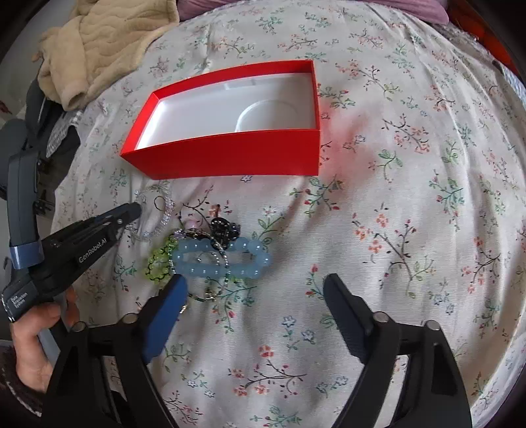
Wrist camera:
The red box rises 5.4 centimetres from the table.
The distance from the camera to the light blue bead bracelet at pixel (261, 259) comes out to 15.4 centimetres.
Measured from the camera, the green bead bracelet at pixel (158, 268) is 17.7 centimetres away.
